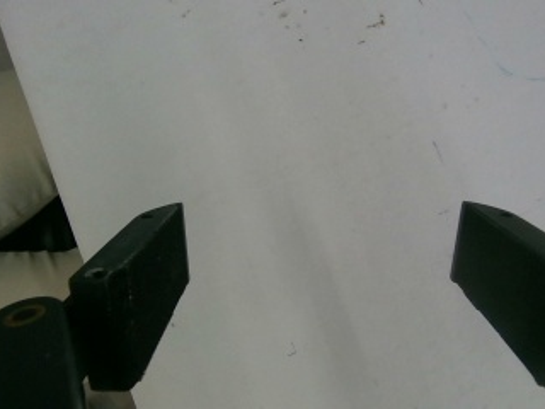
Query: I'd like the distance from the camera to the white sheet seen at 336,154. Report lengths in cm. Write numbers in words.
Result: Twenty-four centimetres
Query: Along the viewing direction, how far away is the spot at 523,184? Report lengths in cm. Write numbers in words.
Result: Twenty-three centimetres
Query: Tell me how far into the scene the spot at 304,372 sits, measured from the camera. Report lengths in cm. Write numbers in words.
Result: Twenty-two centimetres
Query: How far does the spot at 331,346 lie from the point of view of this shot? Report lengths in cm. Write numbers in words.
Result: Twenty-two centimetres
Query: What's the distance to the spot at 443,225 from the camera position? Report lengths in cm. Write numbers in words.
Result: Twenty-three centimetres
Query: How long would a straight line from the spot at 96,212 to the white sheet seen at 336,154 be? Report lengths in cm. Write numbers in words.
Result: Sixteen centimetres
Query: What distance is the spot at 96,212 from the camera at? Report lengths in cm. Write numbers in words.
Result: Twenty-four centimetres
